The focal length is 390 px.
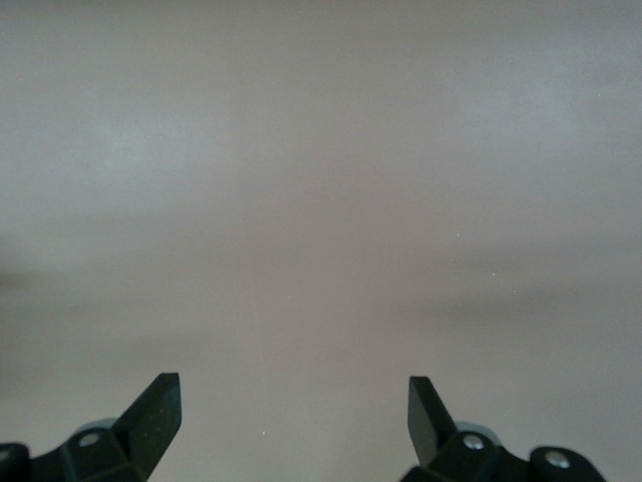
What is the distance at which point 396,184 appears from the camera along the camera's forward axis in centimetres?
54.5

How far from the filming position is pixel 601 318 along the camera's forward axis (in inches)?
22.45

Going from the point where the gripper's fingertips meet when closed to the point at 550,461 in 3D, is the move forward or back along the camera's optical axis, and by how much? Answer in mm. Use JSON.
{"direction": "back", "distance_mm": 69}

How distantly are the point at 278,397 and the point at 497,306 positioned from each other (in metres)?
0.356

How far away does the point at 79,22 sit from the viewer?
0.515 m

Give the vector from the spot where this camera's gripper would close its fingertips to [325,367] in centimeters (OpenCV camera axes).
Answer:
(1.4, 12.8, 42.3)

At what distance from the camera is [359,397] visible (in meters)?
0.594

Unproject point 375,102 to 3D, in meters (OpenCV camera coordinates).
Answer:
(0.071, -0.191, 0.529)

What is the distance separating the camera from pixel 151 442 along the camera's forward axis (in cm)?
12.5

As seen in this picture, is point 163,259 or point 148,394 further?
point 163,259

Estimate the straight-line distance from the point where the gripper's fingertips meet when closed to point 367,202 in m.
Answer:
0.409

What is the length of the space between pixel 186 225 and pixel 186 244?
2.8cm

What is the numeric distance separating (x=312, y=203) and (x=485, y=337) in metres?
0.325

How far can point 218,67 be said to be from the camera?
523 mm

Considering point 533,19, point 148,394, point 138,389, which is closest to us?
point 148,394

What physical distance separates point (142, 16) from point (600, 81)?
622 millimetres

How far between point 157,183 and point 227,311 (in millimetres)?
210

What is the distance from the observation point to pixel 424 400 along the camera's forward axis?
0.127 meters

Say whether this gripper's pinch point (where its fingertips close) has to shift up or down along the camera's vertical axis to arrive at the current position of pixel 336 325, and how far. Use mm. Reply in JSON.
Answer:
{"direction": "down", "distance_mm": 64}

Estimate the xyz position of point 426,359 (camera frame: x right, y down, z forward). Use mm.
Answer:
(156, 177, 584)

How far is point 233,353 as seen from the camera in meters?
0.585

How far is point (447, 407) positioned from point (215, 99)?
0.567 meters

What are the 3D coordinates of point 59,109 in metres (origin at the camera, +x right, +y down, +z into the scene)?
(-0.366, -0.184, 0.534)

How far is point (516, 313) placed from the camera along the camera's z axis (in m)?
0.571

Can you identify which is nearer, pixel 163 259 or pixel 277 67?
pixel 277 67

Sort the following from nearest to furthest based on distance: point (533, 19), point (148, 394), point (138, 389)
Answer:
1. point (148, 394)
2. point (533, 19)
3. point (138, 389)

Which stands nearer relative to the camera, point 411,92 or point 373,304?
point 411,92
